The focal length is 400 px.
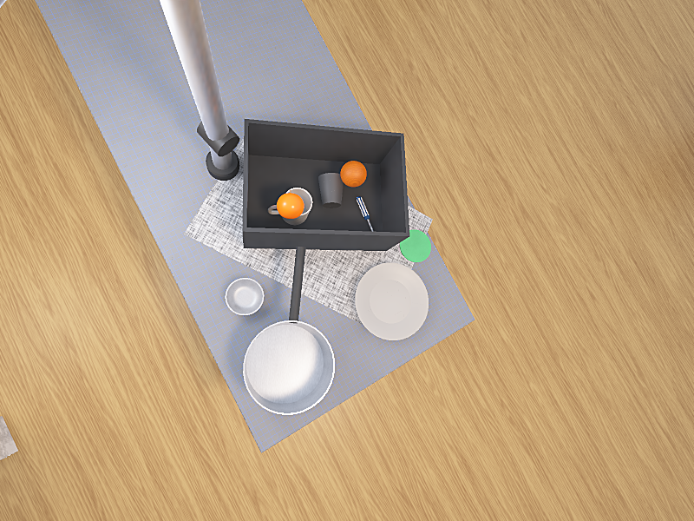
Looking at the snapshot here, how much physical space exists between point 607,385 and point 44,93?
2.712 metres

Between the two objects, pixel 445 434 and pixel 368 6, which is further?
pixel 368 6

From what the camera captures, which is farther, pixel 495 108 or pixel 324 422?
pixel 495 108

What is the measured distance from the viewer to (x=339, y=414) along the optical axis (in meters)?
1.593

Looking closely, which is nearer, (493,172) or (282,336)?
(282,336)

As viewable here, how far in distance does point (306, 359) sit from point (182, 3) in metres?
0.765

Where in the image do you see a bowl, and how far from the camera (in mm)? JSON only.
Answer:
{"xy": [244, 296], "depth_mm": 995}

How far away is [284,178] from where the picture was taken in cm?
107.5

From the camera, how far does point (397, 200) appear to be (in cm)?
100.1

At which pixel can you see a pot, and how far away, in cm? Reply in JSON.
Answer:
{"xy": [290, 359], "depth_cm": 99.3}

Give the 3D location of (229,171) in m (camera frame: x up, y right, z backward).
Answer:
(0.223, -0.295, -1.011)

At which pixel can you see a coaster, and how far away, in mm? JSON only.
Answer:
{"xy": [415, 247], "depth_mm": 1126}

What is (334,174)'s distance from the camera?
40.80 inches

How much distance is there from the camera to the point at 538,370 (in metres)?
1.829

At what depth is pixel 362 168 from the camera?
101.2cm

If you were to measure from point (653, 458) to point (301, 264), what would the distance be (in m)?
2.035

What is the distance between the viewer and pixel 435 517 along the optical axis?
160.7cm

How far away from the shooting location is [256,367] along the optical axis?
97.2 centimetres

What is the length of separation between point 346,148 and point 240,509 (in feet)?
4.301

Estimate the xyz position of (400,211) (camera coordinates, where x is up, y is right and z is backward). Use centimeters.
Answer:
(11.9, 13.0, -98.3)

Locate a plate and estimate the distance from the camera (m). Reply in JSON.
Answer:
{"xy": [391, 301], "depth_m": 1.080}
